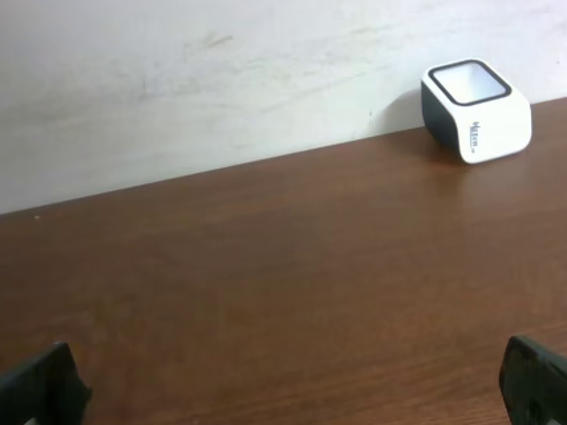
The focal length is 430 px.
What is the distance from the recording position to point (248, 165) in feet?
2.065

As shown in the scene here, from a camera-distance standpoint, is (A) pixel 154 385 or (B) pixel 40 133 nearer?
(A) pixel 154 385

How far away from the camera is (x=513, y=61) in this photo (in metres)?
0.582

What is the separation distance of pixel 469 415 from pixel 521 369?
201 mm

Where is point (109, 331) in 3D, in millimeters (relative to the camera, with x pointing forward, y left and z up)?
(380, 152, -104)

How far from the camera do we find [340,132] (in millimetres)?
624

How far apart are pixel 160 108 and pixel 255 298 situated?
1.110ft

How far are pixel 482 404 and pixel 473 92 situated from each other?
0.370 m

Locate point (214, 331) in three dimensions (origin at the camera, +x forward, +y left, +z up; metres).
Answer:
(0.355, 0.056, -0.097)

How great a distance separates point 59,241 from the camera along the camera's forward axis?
54.5cm

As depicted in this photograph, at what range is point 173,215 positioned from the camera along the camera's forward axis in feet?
1.780

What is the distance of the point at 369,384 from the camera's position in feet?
0.927

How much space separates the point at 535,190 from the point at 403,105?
0.775 ft

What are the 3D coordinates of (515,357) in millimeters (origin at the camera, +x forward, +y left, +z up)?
(84, -46, -29)

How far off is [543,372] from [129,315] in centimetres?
37.6

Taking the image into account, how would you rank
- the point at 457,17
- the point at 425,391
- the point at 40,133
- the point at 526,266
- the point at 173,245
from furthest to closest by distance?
1. the point at 40,133
2. the point at 457,17
3. the point at 173,245
4. the point at 526,266
5. the point at 425,391

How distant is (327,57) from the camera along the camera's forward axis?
56.9cm

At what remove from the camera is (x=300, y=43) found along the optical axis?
559 millimetres

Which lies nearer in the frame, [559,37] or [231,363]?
[231,363]

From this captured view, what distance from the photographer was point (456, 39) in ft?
1.849

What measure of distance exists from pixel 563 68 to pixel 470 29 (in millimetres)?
154

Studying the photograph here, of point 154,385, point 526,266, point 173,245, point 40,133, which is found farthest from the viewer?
point 40,133
